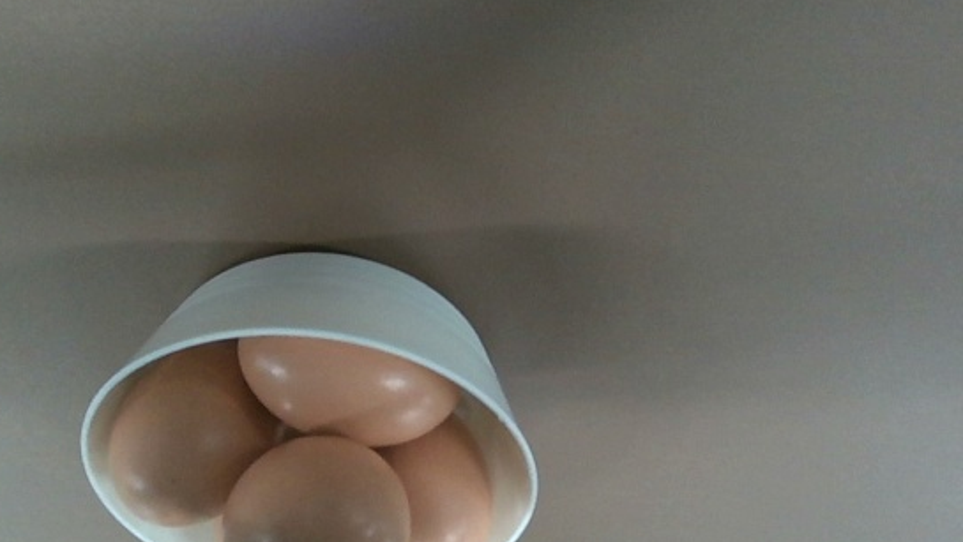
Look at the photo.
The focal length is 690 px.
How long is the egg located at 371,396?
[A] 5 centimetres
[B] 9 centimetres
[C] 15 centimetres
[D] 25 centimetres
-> A
